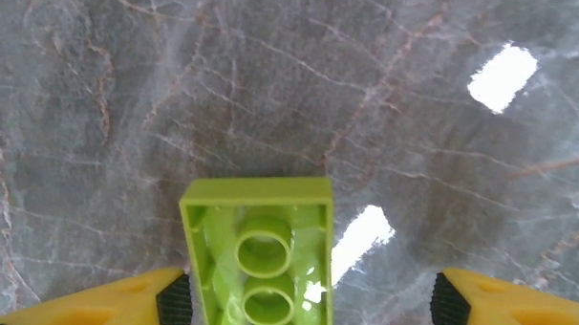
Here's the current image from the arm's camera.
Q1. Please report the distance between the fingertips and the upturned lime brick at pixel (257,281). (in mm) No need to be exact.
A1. 14 millimeters.

